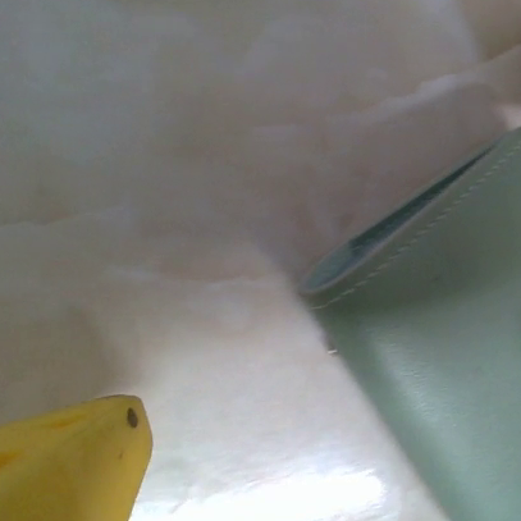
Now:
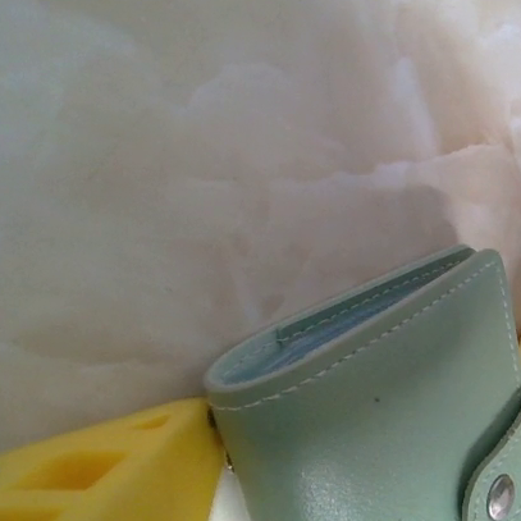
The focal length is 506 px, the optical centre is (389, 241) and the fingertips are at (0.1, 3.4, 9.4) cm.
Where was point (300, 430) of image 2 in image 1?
[372, 316]
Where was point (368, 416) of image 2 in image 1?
[431, 292]
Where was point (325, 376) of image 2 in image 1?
[387, 268]
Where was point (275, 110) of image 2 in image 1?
[319, 53]
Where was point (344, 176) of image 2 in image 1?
[393, 99]
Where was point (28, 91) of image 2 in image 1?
[126, 81]
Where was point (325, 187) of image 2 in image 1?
[376, 112]
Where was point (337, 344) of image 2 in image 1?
[390, 241]
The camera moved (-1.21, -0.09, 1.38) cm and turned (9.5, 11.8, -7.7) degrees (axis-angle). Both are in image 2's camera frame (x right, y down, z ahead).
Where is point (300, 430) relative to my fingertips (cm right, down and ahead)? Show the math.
Match in image 1: (372, 316)
Lens distortion: small
Without the rotation = (372, 316) rotated by (-9.5, -11.8, 7.7) degrees = (246, 398)
Shift in x = 246 - 300 = -54 px
Pixels from centre = 246 - 389 = -143 px
Depth = (focal length * move right - pixels from centre * move ahead) / shift = (506 * (-1.21) - (-143) * 1.38) / (-54) = (-612.26 - (-197.34)) / (-54) = -414.92 / (-54) = 7.7 cm
Right of the camera = (x - centre x) * depth / focal length = (300 - 389) * 7.7 / 506 = -1.4 cm
Down from the camera = (y - centre y) * depth / focal length = (430 - 241) * 7.7 / 506 = 2.9 cm
Offset = (right, down, depth) - fingertips = (-1.4, 2.9, 7.7) - (0.1, 3.4, 9.4) = (-1.5, -0.5, -1.7) cm
Between the fingers? maybe
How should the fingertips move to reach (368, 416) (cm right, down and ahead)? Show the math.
Match in image 1: (431, 292)
Lens distortion: small
Without the rotation = (431, 292) rotated by (-9.5, -11.8, 7.7) degrees = (313, 378)
Shift in x = 313 - 368 = -55 px
Pixels from centre = 313 - 389 = -76 px
Depth = (focal length * move right - pixels from centre * move ahead) / shift = (506 * (-1.21) - (-76) * 1.38) / (-55) = (-612.26 - (-104.88)) / (-55) = -507.38 / (-55) = 9.2 cm
Right of the camera = (x - centre x) * depth / focal length = (368 - 389) * 9.2 / 506 = -0.4 cm
Down from the camera = (y - centre y) * depth / focal length = (416 - 241) * 9.2 / 506 = 3.2 cm
Offset = (right, down, depth) - fingertips = (-0.4, 3.2, 9.2) - (0.1, 3.4, 9.4) = (-0.5, -0.2, -0.2) cm
Between the fingers? yes
